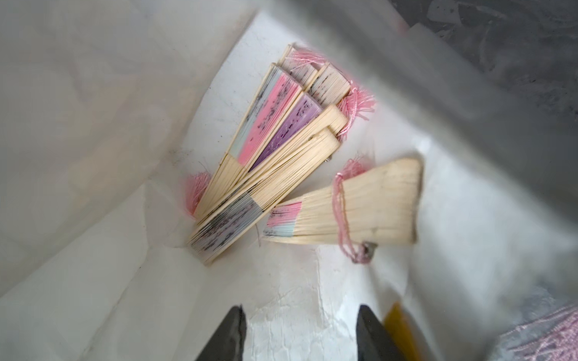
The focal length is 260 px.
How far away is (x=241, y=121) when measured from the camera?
0.839 feet

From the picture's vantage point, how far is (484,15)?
0.189 m

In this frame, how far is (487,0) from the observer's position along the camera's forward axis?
19.0 cm

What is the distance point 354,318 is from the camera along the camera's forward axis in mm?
190

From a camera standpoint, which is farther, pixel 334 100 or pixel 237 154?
pixel 237 154

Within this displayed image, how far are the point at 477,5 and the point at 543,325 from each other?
216mm

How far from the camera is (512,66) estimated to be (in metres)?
0.173

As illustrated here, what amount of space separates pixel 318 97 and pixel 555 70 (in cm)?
15.5

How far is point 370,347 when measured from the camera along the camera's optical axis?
0.248ft

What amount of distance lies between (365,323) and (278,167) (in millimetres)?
141

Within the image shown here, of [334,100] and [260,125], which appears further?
[260,125]

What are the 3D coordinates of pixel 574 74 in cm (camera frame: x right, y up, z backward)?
(18.0, 6.2, -15.0)

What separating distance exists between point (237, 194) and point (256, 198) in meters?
0.022

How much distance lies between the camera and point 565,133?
0.149 meters

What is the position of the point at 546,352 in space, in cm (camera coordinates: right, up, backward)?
(15.0, -9.3, -14.2)

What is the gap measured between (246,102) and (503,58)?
0.208 meters

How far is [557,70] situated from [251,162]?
24.5 centimetres

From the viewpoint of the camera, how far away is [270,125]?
214mm

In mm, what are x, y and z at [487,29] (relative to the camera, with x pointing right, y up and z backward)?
(153, 108, -187)

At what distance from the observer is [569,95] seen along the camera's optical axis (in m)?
0.150
